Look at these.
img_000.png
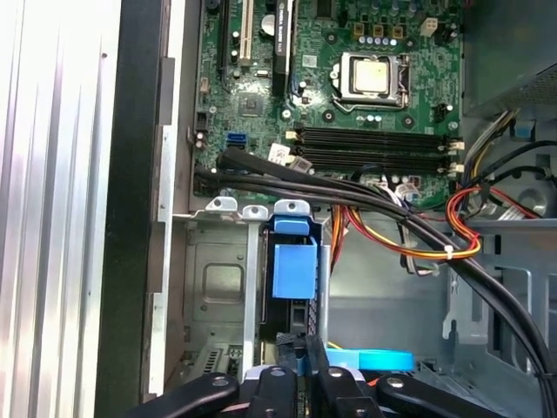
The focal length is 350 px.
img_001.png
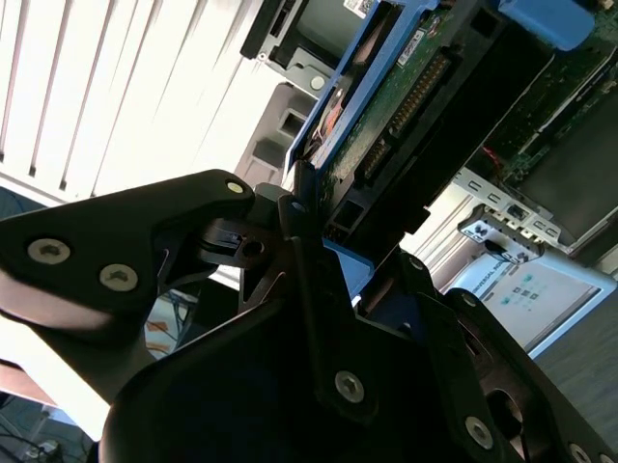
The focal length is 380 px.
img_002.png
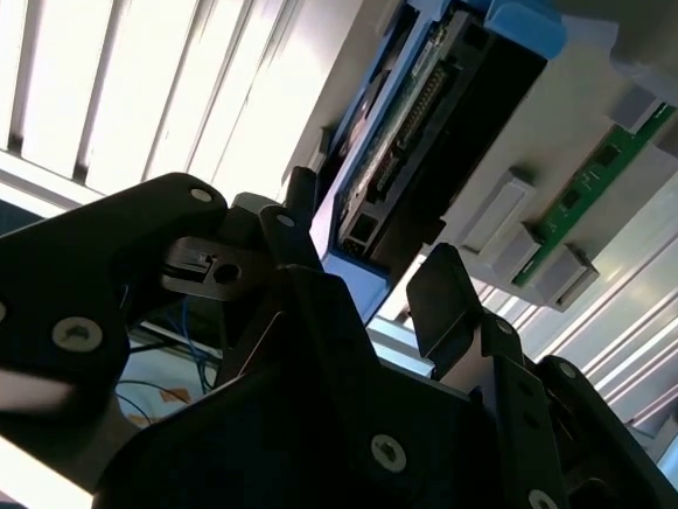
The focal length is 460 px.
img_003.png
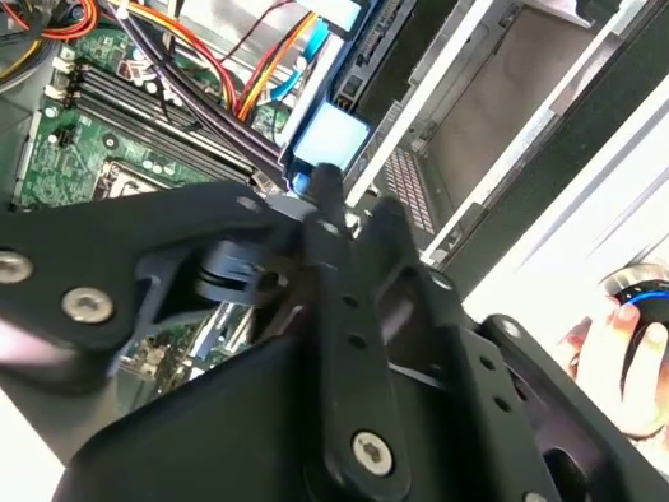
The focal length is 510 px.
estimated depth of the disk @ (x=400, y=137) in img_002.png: 4.7 inches
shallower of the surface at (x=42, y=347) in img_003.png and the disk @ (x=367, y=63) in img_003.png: the surface at (x=42, y=347) in img_003.png
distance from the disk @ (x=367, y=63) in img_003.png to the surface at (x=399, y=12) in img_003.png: 0.8 inches
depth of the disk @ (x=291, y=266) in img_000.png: 6.6 inches
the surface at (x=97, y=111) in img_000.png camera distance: 12.8 inches
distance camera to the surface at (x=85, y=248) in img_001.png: 2.8 inches
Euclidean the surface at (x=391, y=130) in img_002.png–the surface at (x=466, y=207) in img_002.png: 6.8 inches
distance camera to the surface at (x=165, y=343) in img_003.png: 17.4 inches
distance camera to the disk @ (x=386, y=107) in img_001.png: 4.7 inches
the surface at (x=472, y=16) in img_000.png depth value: 12.7 inches
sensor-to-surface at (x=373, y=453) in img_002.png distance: 2.5 inches
